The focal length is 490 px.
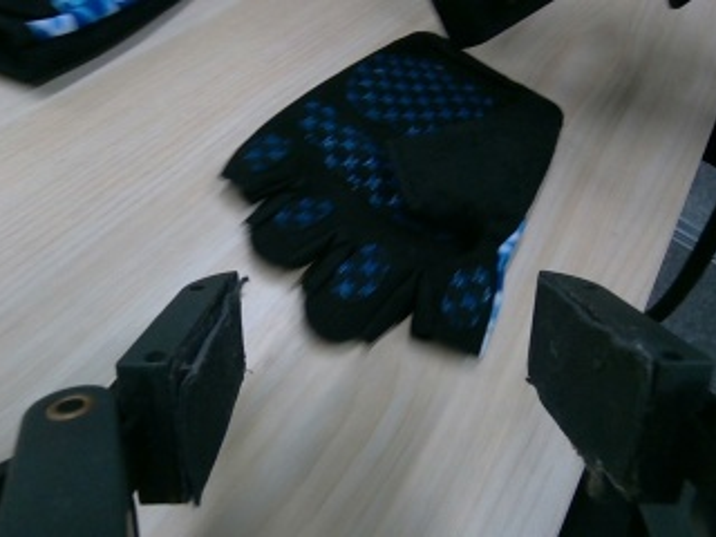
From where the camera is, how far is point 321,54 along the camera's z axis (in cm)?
19.4

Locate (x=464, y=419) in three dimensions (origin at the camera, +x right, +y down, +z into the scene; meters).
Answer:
(0.028, 0.040, 0.128)

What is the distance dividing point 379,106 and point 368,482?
0.391 ft

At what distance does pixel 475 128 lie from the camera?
16.7cm

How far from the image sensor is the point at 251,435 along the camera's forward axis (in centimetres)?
11.5

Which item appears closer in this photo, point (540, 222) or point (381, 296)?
point (381, 296)

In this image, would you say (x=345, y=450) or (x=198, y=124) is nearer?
(x=345, y=450)

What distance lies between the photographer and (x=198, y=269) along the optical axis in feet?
0.441

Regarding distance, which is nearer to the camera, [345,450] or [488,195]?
[345,450]

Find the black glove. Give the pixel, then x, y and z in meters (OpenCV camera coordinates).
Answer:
(401, 182), at (0.013, -0.026, 0.149)

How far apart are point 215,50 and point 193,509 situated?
0.516 feet

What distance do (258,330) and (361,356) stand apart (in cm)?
2.8

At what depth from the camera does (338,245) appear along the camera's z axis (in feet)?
0.454

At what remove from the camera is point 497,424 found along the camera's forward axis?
5.08 inches

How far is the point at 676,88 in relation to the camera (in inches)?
9.19

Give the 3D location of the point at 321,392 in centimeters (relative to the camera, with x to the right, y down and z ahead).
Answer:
(-0.9, 3.2, 12.4)

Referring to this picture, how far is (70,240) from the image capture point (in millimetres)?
131

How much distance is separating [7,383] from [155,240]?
0.162 ft
